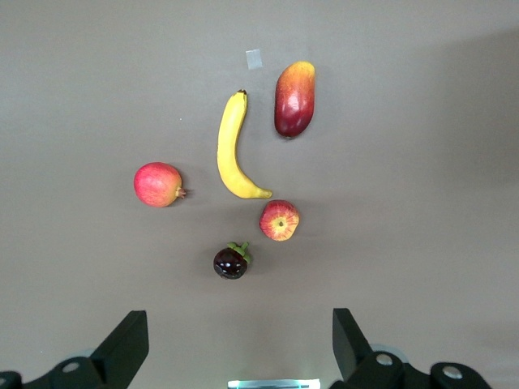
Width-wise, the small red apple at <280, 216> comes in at 6.1 centimetres.
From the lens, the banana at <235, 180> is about 54.0 centimetres away.
